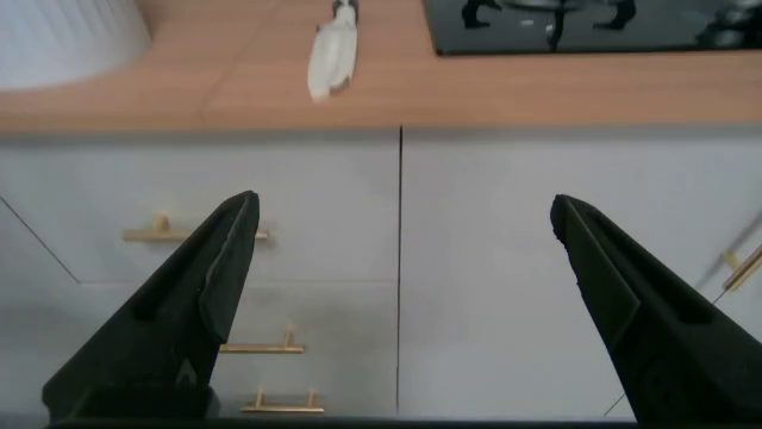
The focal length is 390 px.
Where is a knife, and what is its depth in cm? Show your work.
Pixel: (333, 53)
Edges: (312, 48), (356, 53)
Apparent size = √((356 − 312)² + (53 − 48)²) = 44 px
Actual size ≈ 4.0 cm
Depth = focal length × actual size ÷ apparent size = 390 × 4.0 ÷ 44 = 35.5 cm
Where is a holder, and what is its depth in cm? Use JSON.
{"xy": [66, 43], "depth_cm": 32.5}
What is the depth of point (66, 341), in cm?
62.0
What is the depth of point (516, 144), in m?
0.33
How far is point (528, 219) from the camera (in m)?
0.40
